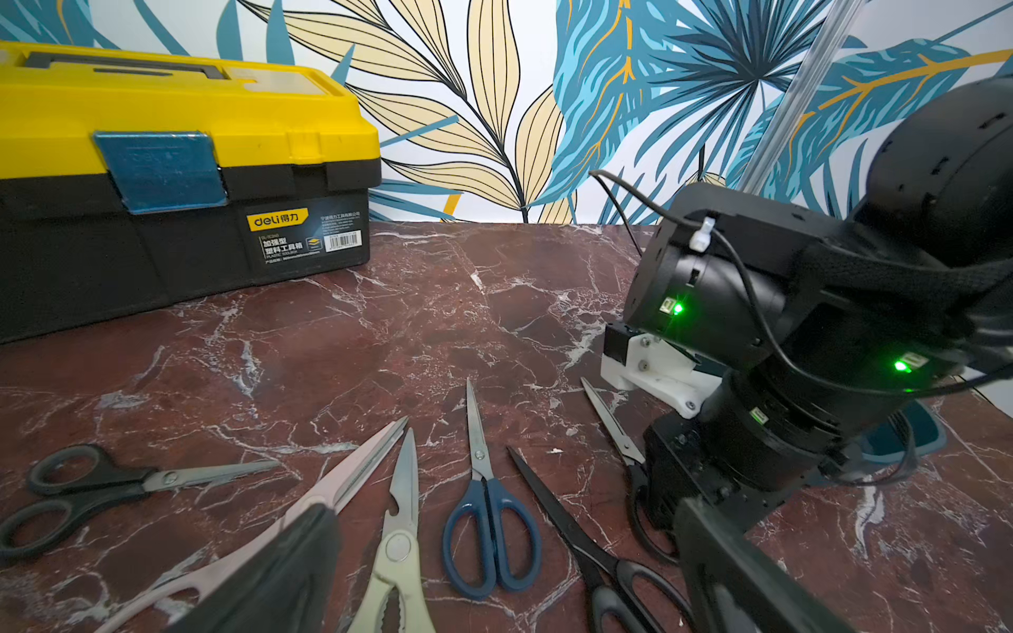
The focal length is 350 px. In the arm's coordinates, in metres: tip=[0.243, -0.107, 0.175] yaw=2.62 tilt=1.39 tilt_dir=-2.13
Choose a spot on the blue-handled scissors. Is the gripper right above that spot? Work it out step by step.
Blue-handled scissors: at (487, 499)
Going straight down, the gripper lands: below the image
Error right in the image ≈ 0.020 m
Error up in the image ≈ 0.086 m
Image right, in the arm's axes = (cos(yaw), sin(yaw)) = (cos(2.62), sin(2.62)) = (-0.867, 0.498)
Image up, in the arm's axes = (-sin(yaw), cos(yaw)) = (-0.498, -0.867)
Move = error right × image right + error up × image up = 0.020 × (-0.867, 0.498) + 0.086 × (-0.498, -0.867) = (-0.060, -0.065) m
Target = tip + move = (0.243, -0.107) + (-0.060, -0.065) = (0.183, -0.172) m
Length of the move = √((-0.060)² + (-0.065)²) = 0.088 m
Lined up (within 0.02 m)? 0.088 ≥ 0.02, so no
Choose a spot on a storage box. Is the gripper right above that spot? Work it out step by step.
Storage box: at (188, 174)
Going straight down, the gripper lands: below the image
Error right in the image ≈ -0.254 m
Error up in the image ≈ 0.250 m
Image right, in the arm's axes = (cos(yaw), sin(yaw)) = (cos(2.62), sin(2.62)) = (-0.867, 0.498)
Image up, in the arm's axes = (-sin(yaw), cos(yaw)) = (-0.498, -0.867)
Move = error right × image right + error up × image up = -0.254 × (-0.867, 0.498) + 0.250 × (-0.498, -0.867) = (0.096, -0.343) m
Target = tip + move = (0.243, -0.107) + (0.096, -0.343) = (0.339, -0.450) m
Length of the move = √(0.096² + (-0.343)²) = 0.356 m
Lined up (within 0.02 m)? 0.356 ≥ 0.02, so no
